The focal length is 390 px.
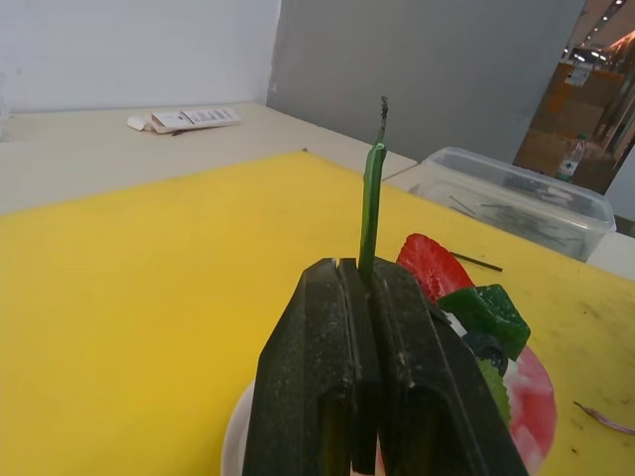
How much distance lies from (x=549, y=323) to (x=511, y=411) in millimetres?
203

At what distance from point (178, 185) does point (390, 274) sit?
30.9 cm

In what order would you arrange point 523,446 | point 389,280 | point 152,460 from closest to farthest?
point 389,280, point 523,446, point 152,460

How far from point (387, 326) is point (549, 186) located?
0.52 metres

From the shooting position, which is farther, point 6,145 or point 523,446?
point 6,145

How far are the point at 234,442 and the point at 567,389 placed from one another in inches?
7.45

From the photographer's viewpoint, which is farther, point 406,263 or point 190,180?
point 190,180

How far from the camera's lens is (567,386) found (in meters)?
0.22

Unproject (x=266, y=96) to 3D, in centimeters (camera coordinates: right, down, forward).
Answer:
(-11.7, -31.6, 86.8)

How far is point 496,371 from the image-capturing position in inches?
4.16

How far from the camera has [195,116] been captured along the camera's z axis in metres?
0.59

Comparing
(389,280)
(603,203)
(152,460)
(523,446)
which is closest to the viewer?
(389,280)

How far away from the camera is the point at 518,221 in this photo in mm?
423

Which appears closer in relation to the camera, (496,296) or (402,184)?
(496,296)

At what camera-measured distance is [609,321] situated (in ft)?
0.97

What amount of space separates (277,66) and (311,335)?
2.827 ft

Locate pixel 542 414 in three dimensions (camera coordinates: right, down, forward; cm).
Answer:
(6.7, 5.3, 11.6)

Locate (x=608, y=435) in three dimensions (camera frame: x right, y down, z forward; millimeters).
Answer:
(147, 100, 197)

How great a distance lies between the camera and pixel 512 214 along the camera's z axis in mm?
425

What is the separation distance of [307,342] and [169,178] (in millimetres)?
337

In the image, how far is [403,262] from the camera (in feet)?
0.47

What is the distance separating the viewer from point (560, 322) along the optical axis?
28.1 centimetres

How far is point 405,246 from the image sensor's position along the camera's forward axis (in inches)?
5.89
